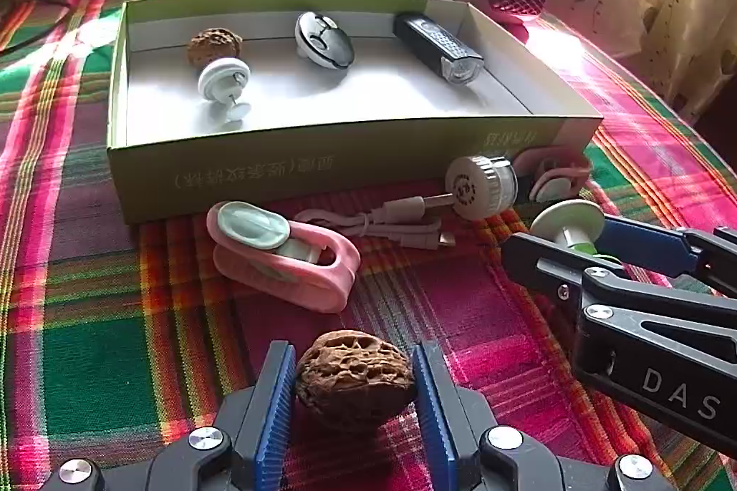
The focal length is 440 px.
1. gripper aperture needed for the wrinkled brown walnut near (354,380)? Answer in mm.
28
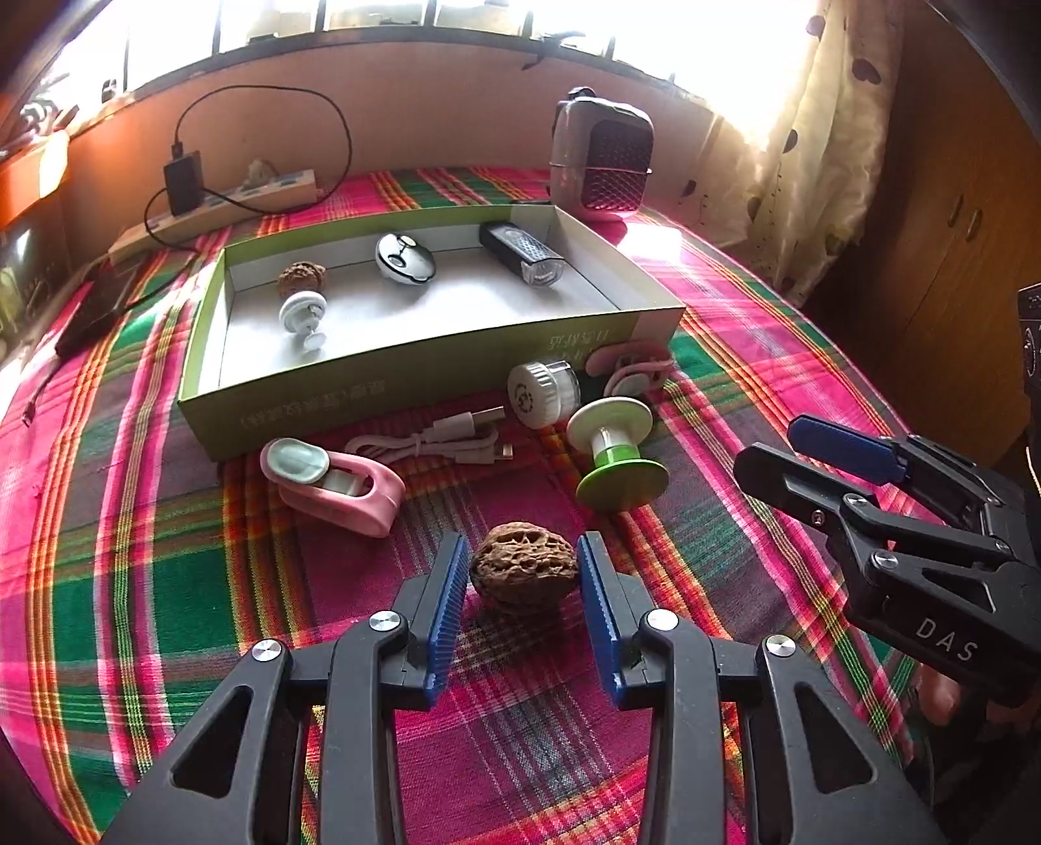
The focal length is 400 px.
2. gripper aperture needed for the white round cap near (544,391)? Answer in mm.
29
